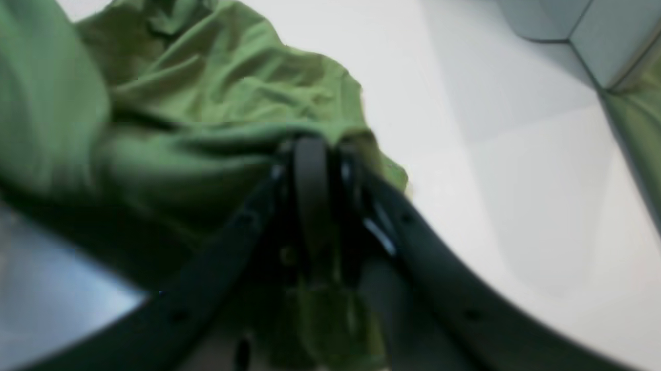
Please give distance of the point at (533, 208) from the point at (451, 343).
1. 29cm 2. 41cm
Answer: 1
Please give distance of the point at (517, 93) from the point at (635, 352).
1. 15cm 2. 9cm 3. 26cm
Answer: 3
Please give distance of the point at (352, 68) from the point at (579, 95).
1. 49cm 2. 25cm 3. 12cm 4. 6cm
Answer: 2
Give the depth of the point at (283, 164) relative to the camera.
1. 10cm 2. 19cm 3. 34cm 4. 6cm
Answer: 1
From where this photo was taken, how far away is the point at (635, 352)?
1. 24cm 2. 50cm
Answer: 1
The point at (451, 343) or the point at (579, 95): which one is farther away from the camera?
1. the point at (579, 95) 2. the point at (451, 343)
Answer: 1
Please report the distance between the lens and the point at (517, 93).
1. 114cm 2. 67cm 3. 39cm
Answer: 3
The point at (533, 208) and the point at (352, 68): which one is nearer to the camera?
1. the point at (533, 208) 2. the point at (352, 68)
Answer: 1
